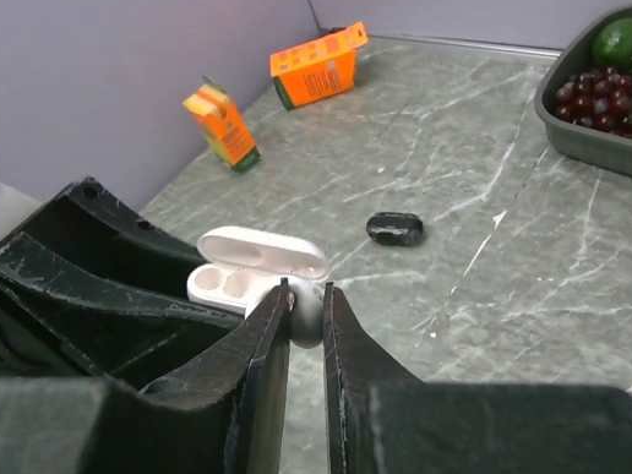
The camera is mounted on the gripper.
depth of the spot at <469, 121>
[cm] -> 65.6 centimetres
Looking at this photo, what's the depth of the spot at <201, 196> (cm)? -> 74.9 centimetres
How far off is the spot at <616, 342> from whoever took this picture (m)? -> 0.419 metres
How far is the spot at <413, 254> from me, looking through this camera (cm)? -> 54.9 centimetres
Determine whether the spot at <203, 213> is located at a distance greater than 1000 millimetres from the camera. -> no
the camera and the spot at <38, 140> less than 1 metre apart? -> yes
